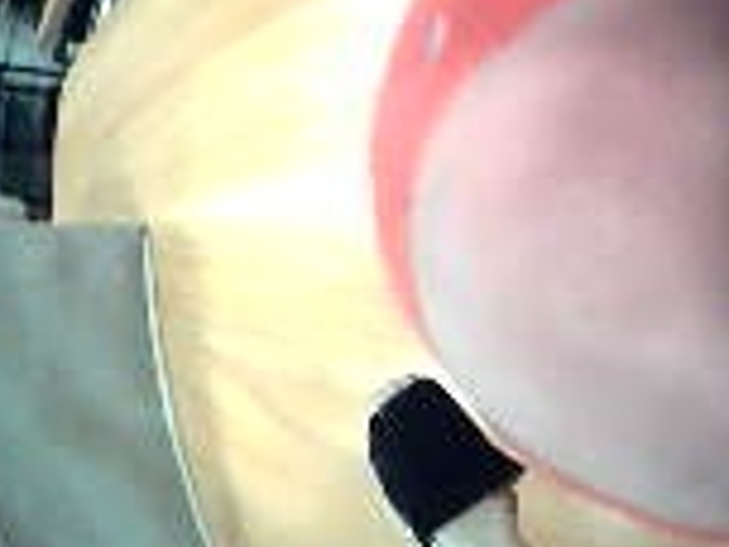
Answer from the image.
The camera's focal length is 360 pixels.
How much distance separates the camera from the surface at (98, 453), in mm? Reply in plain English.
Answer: Somewhere near 197 millimetres.
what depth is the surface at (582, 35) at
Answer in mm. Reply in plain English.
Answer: Its depth is about 20 millimetres.
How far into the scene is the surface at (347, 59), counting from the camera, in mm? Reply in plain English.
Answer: Approximately 126 millimetres.
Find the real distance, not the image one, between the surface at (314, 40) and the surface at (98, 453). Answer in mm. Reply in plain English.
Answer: Looks like 277 millimetres.
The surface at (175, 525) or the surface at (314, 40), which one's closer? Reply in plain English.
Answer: The surface at (314, 40).
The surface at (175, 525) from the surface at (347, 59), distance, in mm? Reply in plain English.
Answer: That's roughly 336 millimetres.
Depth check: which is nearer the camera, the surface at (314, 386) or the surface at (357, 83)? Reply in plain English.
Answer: That's the surface at (357, 83).
